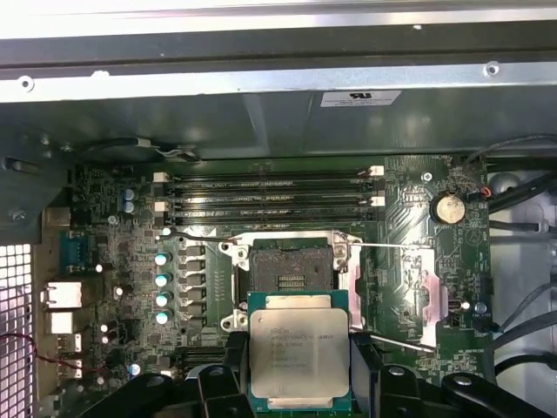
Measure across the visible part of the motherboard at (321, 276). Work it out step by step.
Actual span ≈ 30.3 cm
Edge pixels: (45, 293), (489, 266)
Span in the image = √((489 - 45)² + (293 - 266)²) = 445 px
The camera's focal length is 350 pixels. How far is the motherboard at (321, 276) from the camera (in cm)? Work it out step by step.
Depth = focal length · actual span / span in the image = 350 · 30.3 / 445 = 23.8 cm
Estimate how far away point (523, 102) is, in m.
0.14
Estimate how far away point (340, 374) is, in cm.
14.9
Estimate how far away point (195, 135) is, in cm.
19.9
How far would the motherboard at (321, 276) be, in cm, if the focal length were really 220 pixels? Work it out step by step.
Depth = focal length · actual span / span in the image = 220 · 30.3 / 445 = 15.0 cm
